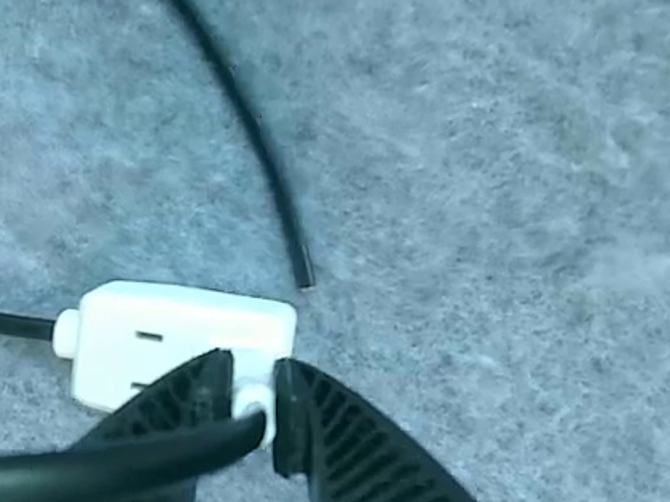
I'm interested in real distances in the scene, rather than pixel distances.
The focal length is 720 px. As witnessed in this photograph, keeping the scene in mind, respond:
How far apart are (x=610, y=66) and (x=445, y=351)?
7.2 centimetres

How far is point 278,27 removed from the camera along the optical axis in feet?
0.53

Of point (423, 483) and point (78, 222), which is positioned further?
point (78, 222)

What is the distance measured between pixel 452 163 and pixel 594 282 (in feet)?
0.14

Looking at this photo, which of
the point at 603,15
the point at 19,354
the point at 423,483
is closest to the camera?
the point at 423,483

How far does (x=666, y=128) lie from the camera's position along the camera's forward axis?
6.25 inches

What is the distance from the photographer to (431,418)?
0.17m

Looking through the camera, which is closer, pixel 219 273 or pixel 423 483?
pixel 423 483

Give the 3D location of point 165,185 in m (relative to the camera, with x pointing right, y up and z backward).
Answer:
(-0.040, 0.015, -0.168)

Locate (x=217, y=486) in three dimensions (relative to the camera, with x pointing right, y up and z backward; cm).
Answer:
(-2.9, -5.9, -18.0)

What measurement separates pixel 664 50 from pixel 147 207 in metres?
0.12

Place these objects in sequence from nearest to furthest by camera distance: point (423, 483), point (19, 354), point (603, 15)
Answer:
point (423, 483), point (603, 15), point (19, 354)

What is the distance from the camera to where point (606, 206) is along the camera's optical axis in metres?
0.16

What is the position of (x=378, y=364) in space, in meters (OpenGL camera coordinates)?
(0.010, -0.027, -0.172)

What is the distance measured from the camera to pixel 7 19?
0.537ft

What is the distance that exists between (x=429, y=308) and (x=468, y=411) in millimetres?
27

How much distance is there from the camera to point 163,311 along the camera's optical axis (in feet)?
0.52

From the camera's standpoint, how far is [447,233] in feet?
0.54

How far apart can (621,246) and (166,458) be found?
0.11 metres

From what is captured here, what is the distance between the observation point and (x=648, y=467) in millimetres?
172

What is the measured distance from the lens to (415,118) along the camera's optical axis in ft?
0.53

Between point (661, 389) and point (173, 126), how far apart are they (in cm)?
12.7

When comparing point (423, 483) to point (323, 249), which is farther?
point (323, 249)
